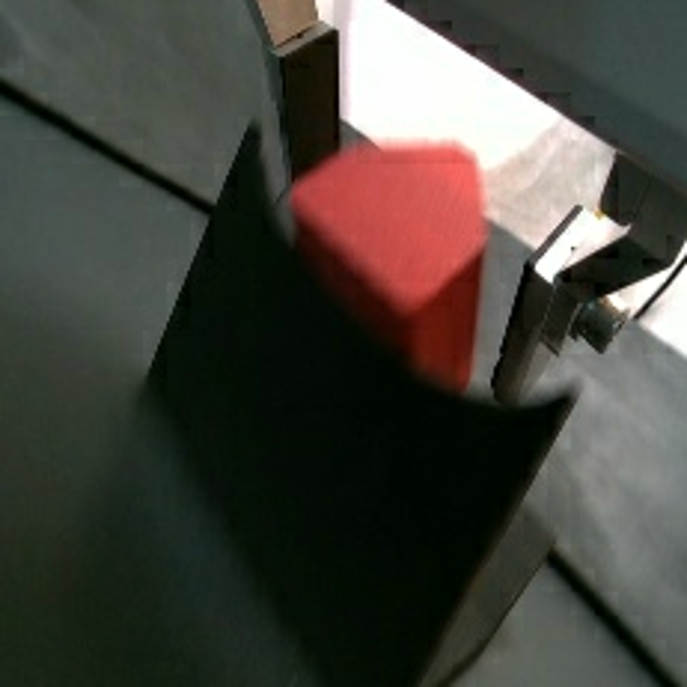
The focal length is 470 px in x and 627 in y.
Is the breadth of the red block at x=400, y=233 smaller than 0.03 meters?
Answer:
Nope
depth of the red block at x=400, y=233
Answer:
~12.2 centimeters
